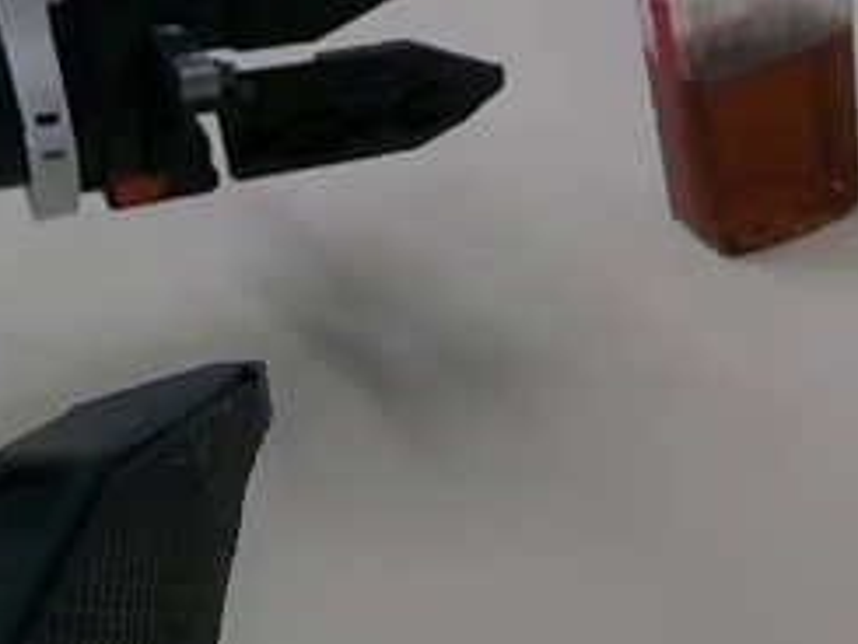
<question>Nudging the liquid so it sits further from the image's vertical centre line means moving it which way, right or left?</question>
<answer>right</answer>
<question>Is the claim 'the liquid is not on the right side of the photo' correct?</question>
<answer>no</answer>
